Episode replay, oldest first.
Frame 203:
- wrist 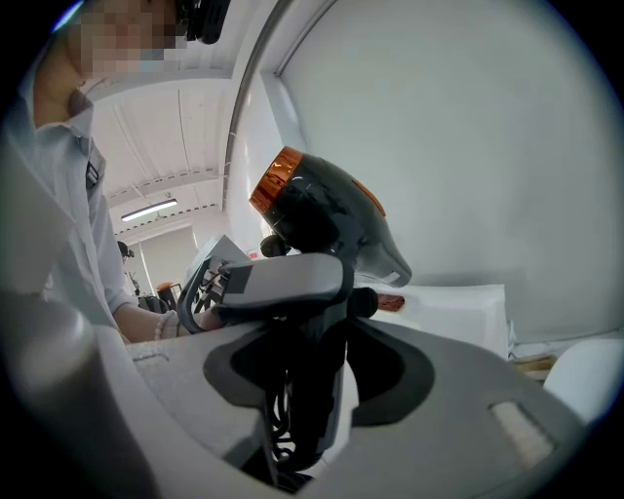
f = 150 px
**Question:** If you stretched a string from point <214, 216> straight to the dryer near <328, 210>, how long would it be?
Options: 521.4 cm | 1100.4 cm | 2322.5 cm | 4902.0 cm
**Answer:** 521.4 cm

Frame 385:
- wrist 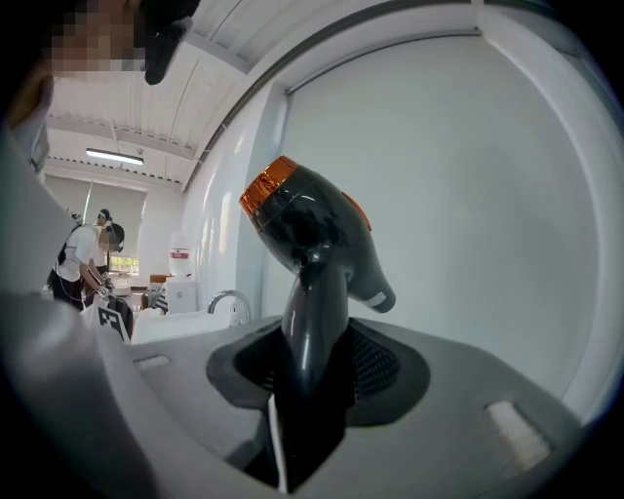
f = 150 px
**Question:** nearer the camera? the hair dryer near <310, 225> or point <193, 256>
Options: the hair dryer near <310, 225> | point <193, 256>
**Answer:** the hair dryer near <310, 225>

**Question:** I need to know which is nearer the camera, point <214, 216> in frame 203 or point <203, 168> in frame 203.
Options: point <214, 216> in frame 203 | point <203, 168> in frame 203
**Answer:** point <203, 168> in frame 203

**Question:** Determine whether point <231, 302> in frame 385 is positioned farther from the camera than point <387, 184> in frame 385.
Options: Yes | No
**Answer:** Yes

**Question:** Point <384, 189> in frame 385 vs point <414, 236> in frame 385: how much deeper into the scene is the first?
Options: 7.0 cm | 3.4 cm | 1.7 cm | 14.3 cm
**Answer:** 7.0 cm

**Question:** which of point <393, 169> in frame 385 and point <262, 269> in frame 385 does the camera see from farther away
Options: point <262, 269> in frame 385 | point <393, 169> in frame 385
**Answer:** point <262, 269> in frame 385

